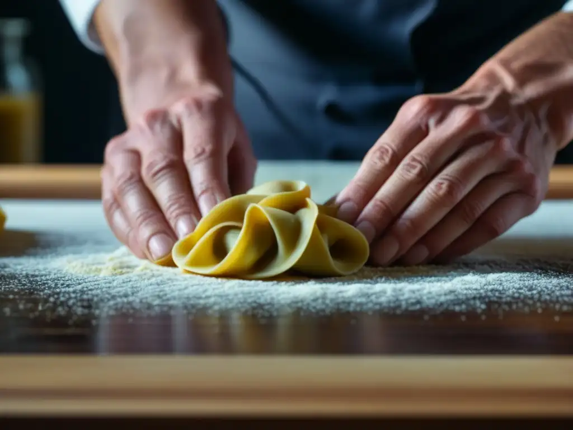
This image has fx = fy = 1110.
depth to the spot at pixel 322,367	48.9 centimetres
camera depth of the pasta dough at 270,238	69.5 centimetres
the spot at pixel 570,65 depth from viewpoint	86.1 centimetres
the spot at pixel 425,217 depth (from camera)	73.3 centimetres
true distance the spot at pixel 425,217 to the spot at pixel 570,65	21.7 centimetres
